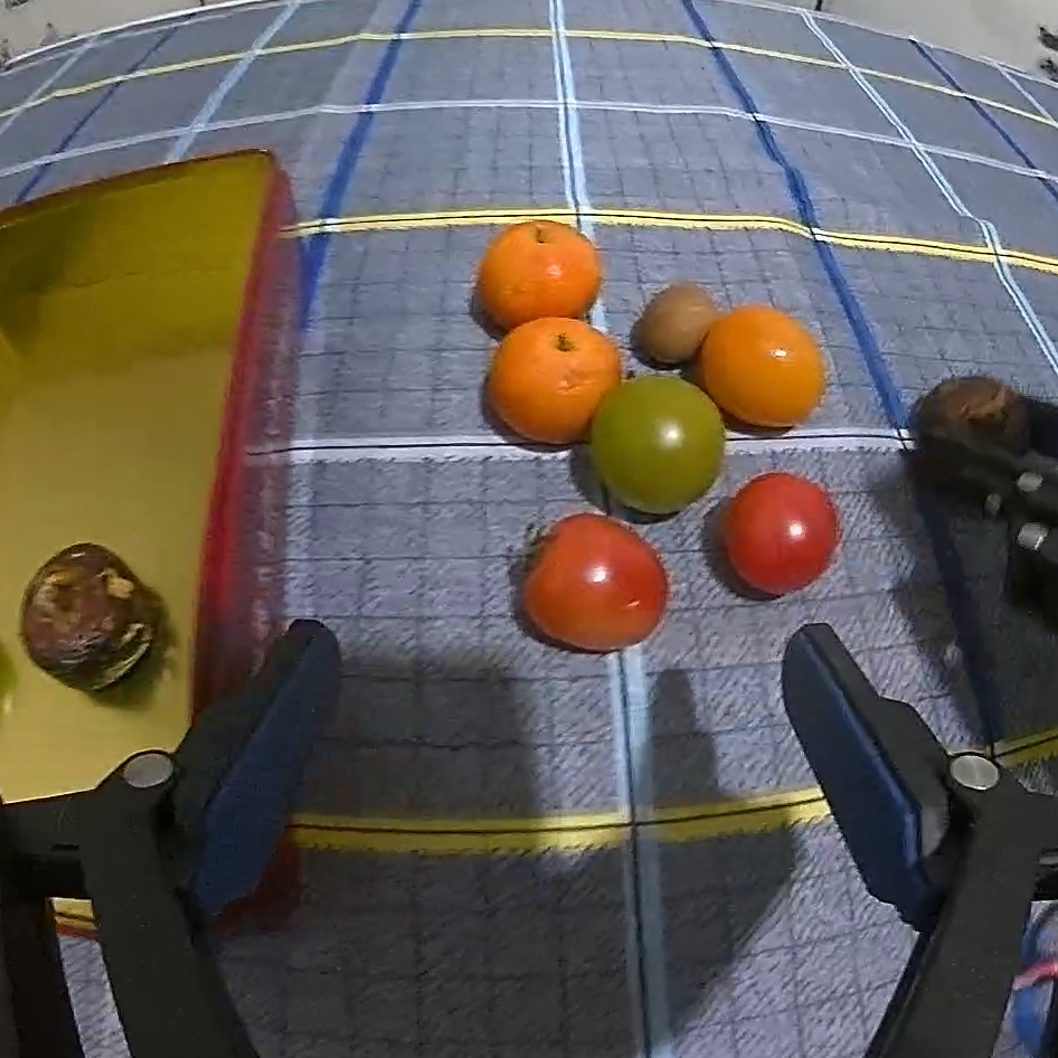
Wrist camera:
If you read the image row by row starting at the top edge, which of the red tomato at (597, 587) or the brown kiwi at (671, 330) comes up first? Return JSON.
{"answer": "the brown kiwi"}
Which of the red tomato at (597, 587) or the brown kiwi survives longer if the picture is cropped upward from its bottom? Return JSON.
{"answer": "the brown kiwi"}
